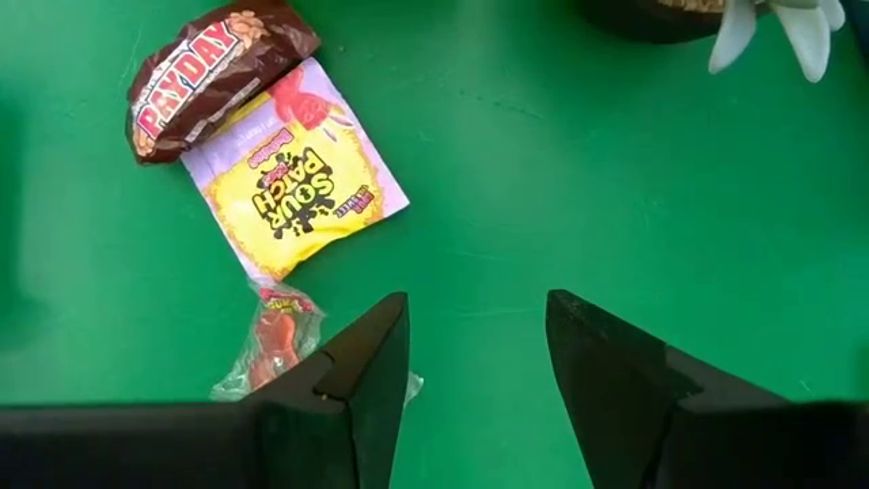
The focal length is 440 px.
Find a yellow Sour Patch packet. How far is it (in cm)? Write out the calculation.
Pixel: (296, 185)
Endpoints: (217, 221), (361, 129)
Apparent span = sqrt((361 - 217)^2 + (221 - 129)^2) = 171 px
Physical span ≈ 8.0 cm
Depth = focal length * physical span / apparent span = 440 * 8.0 / 171 = 20.6 cm
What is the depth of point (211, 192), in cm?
20.5
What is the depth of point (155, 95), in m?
0.183
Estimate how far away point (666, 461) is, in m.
0.060
